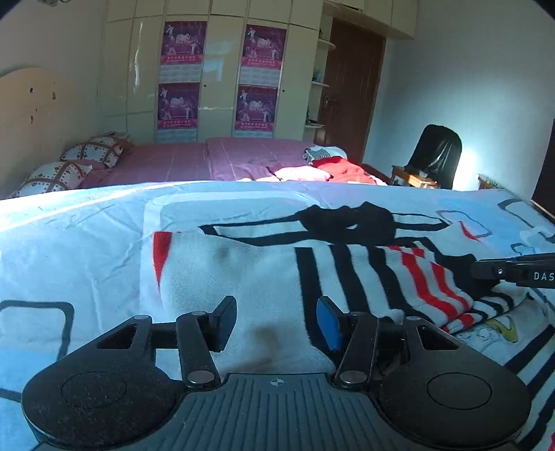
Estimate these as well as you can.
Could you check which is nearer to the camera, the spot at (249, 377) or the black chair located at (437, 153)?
The spot at (249, 377)
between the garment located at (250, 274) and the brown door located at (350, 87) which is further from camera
The brown door
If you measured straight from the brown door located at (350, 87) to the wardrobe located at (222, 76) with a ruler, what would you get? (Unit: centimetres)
175.7 cm
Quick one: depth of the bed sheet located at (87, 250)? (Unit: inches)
9.0 in
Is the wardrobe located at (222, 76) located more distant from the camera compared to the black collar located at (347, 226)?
Yep
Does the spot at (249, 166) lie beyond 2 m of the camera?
Nope
